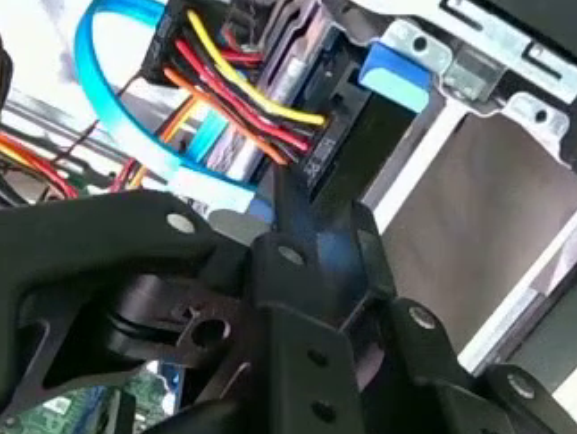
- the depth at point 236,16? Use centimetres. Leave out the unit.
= 27.5
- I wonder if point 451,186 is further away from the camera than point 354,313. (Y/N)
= Y
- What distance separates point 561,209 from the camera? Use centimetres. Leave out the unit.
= 19.2
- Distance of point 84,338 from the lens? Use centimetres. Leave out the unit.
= 10.5
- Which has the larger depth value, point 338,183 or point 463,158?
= point 463,158
